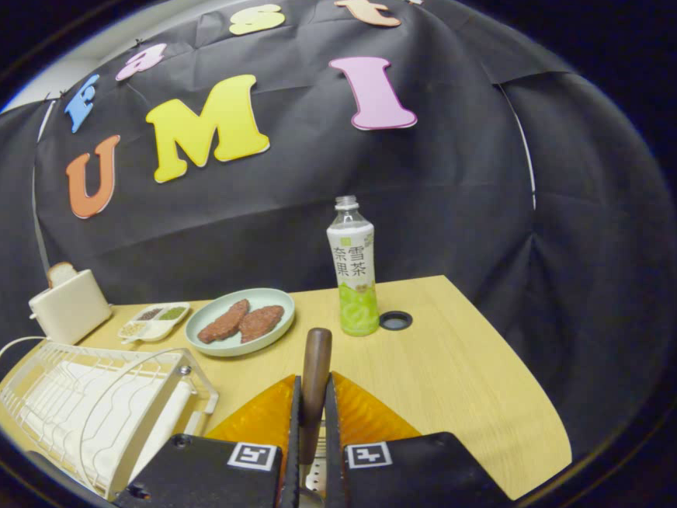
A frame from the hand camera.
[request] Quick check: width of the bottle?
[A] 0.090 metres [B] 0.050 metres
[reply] [B]
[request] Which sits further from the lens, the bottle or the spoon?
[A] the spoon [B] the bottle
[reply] [B]
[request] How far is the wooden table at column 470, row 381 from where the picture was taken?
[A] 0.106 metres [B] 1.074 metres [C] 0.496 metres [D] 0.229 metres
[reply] [D]
